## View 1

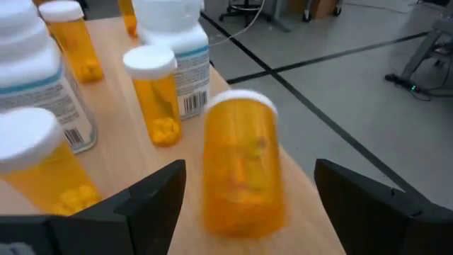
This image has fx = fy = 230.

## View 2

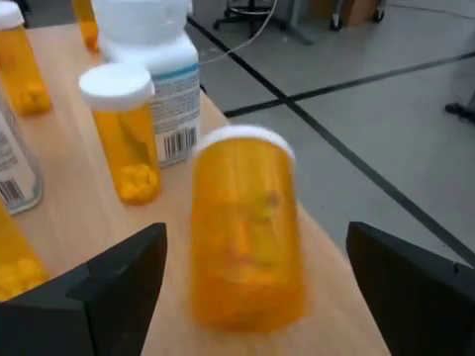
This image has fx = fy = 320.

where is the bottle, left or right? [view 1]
left
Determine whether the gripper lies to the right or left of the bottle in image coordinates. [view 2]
right
